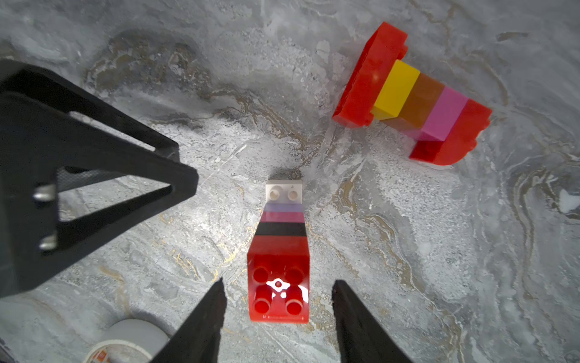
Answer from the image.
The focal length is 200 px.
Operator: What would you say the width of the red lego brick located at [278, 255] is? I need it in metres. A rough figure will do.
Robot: 0.03
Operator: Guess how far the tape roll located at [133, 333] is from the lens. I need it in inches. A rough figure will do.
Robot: 8
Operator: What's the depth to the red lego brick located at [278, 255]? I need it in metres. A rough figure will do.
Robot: 0.10
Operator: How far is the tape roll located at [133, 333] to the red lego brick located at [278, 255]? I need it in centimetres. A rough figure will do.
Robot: 22
